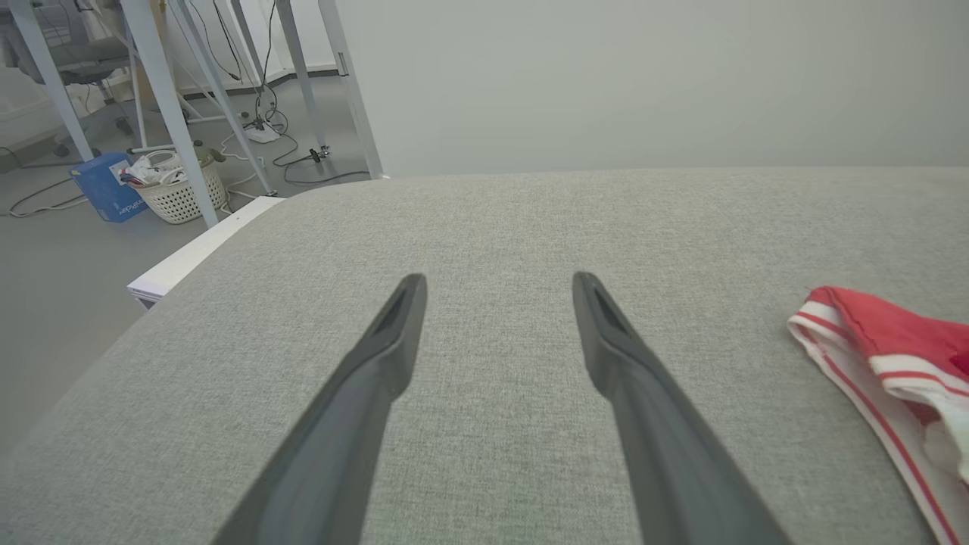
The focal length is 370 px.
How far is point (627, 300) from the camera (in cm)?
22.5
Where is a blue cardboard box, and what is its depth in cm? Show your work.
Position in the image: (106, 188)
Edge pixels: (95, 157), (126, 221)
Apparent size = √((126 − 95)² + (221 − 157)²) = 71 px
True size ≈ 22.8 cm
Depth = focal length × true size ÷ apparent size = 370 × 22.8 ÷ 71 = 118.8 cm
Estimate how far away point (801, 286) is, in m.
0.217
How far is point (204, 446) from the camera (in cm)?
18.8
